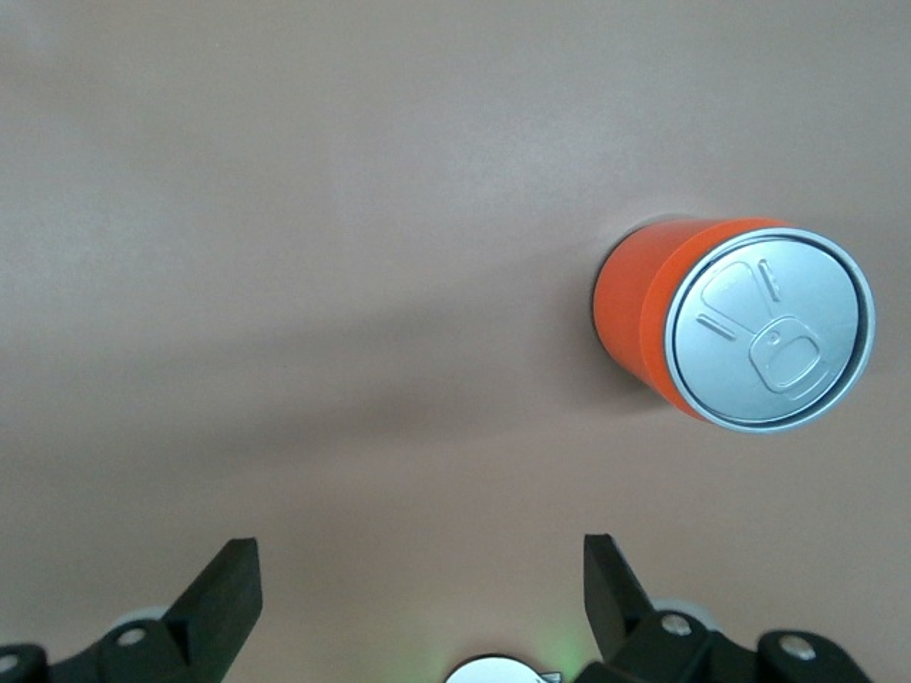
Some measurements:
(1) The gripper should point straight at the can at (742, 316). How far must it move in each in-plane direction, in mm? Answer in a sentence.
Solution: In the wrist camera view, aligning the jaws with the can at (742, 316) takes a move of 234 millimeters right and 50 millimeters up.
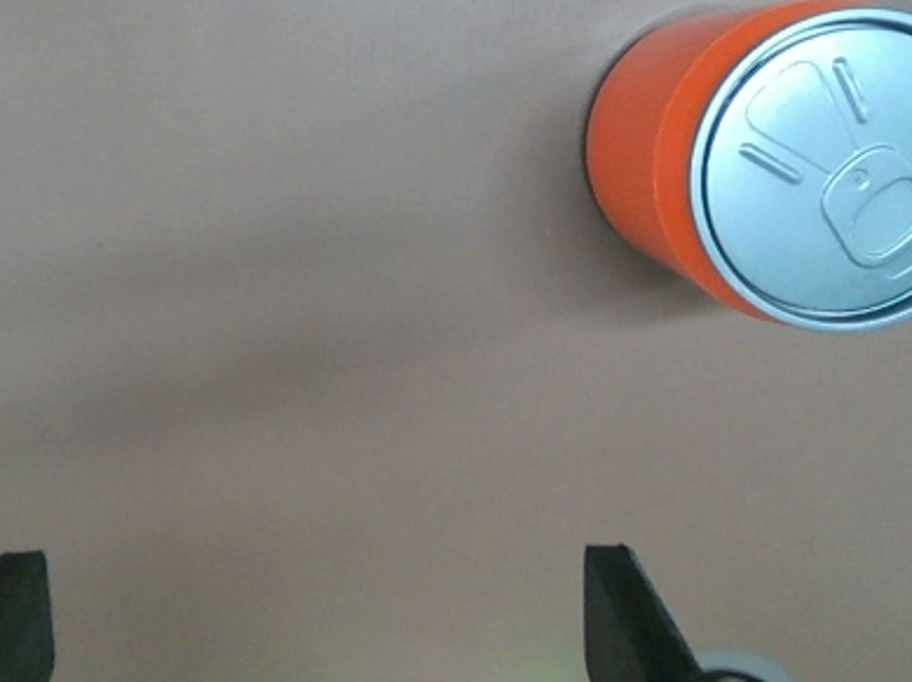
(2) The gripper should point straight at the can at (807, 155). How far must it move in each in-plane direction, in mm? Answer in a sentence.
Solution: In the wrist camera view, aligning the jaws with the can at (807, 155) takes a move of 230 millimeters right and 63 millimeters up.
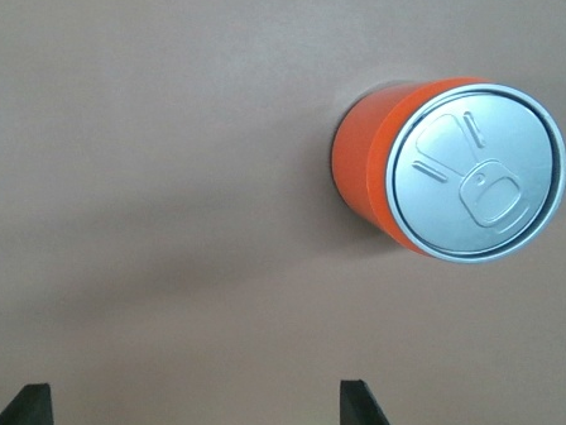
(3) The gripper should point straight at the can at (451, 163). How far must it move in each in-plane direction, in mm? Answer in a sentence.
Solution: In the wrist camera view, aligning the jaws with the can at (451, 163) takes a move of 215 millimeters right and 69 millimeters up.
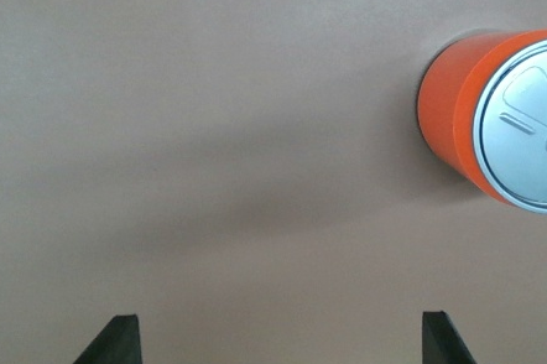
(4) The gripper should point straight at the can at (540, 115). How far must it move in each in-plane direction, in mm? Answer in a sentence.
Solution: In the wrist camera view, aligning the jaws with the can at (540, 115) takes a move of 219 millimeters right and 55 millimeters up.
